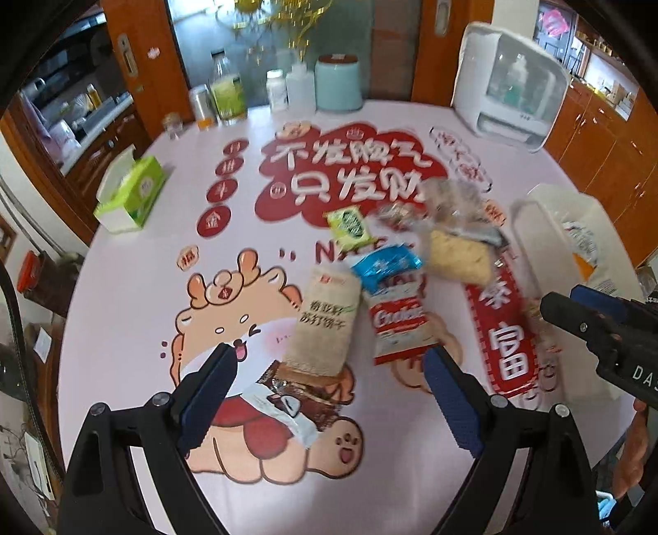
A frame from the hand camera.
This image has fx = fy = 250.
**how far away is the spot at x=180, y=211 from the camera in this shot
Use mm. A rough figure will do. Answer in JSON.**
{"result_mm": 350}

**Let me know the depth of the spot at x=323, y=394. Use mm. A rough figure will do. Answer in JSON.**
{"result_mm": 225}

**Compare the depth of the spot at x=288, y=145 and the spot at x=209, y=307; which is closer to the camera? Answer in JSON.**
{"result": "spot at x=209, y=307"}

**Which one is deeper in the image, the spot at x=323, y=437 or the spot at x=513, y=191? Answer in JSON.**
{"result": "spot at x=513, y=191"}

